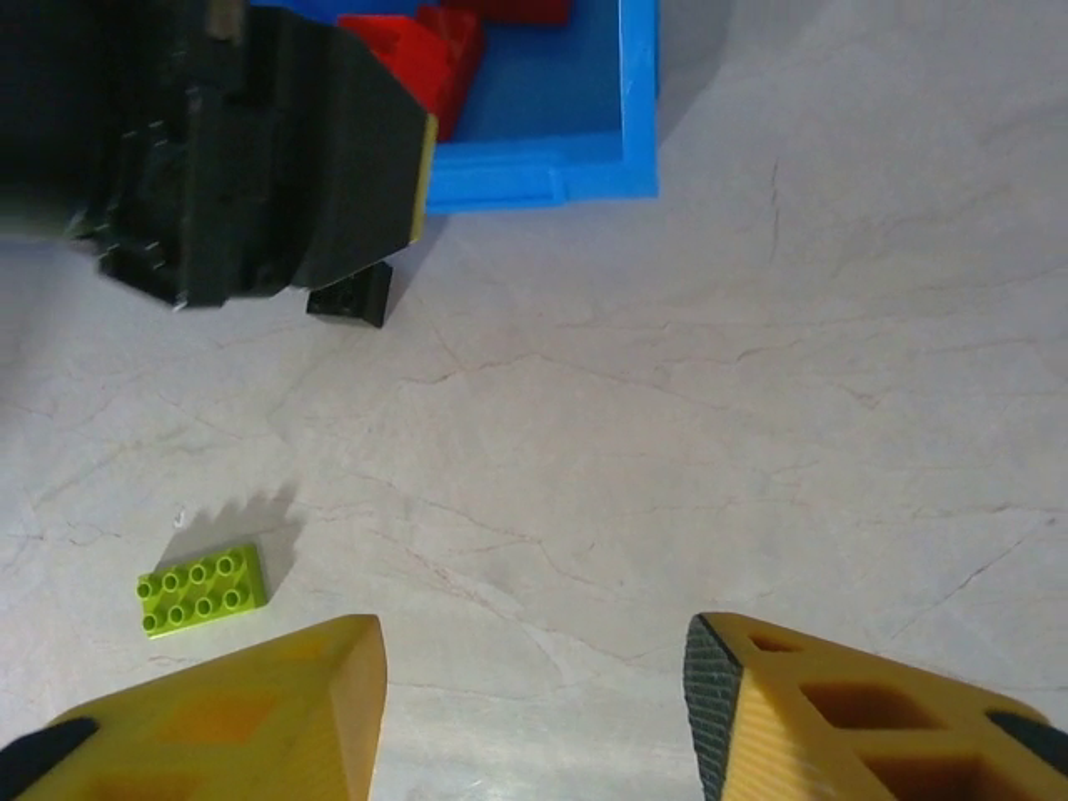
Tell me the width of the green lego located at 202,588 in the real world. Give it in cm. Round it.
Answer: about 3 centimeters
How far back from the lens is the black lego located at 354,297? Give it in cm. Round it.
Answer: about 30 centimeters
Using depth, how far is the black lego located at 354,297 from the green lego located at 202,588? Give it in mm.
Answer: about 161 millimeters
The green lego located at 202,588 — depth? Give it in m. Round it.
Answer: about 0.32 meters
